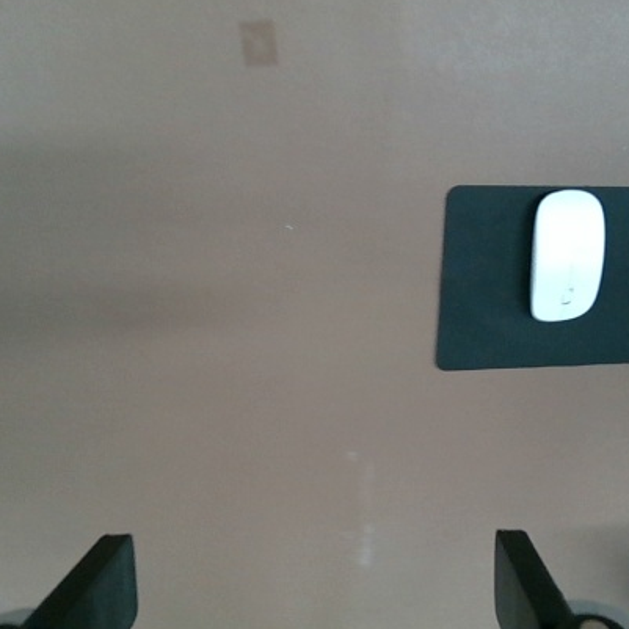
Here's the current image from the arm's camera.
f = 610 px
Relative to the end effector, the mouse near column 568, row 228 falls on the right.
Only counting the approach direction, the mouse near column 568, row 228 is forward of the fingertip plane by 332 mm.
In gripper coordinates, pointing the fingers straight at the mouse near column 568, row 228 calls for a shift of 180 mm right and 101 mm up.
